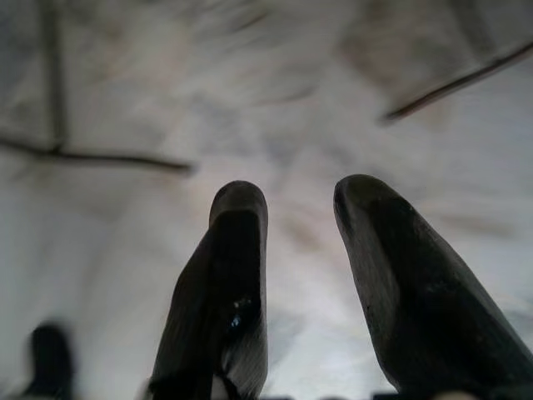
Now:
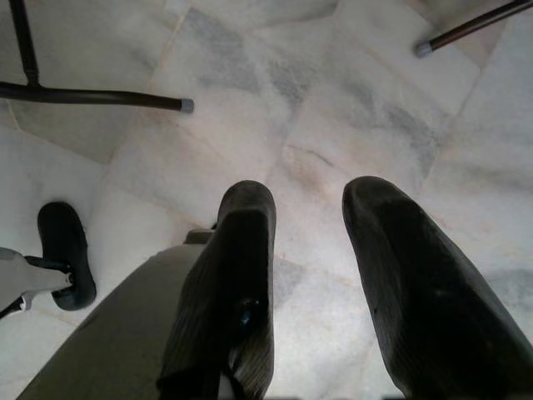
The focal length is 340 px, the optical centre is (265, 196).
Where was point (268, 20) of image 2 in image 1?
[260, 100]
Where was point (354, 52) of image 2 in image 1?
[333, 123]
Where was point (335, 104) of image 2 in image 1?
[320, 165]
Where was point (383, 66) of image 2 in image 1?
[359, 134]
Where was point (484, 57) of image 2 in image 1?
[442, 126]
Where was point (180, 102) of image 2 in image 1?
[184, 166]
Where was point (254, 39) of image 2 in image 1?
[248, 115]
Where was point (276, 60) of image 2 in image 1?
[267, 131]
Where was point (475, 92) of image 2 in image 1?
[440, 154]
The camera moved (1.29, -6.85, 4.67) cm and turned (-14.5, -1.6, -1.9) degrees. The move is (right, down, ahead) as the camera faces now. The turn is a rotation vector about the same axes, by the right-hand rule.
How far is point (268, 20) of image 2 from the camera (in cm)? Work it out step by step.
Same point in image 1: (260, 100)
Lens distortion: small
Without the rotation = (260, 100) rotated by (14.5, 1.6, 1.9) degrees = (275, -2)
Parallax in y = -2 - 20 = -22 px
Pixels from centre = -2 - 196 = -198 px
Depth = (focal length * move down - pixels from centre * move ahead) / parallax = (340 * (-6.85) - (-198) * 4.67) / (-22) = (-2329 - (-924.66)) / (-22) = -1404.34 / (-22) = 63.8 cm
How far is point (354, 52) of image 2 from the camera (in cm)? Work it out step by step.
Same point in image 1: (333, 123)
Lens distortion: small
Without the rotation = (333, 123) rotated by (14.5, 1.6, 1.9) degrees = (354, 28)
Parallax in y = 28 - 52 = -24 px
Pixels from centre = 28 - 196 = -168 px
Depth = (focal length * move down - pixels from centre * move ahead) / parallax = (340 * (-6.85) - (-168) * 4.67) / (-24) = (-2329 - (-784.56)) / (-24) = -1544.44 / (-24) = 64.4 cm
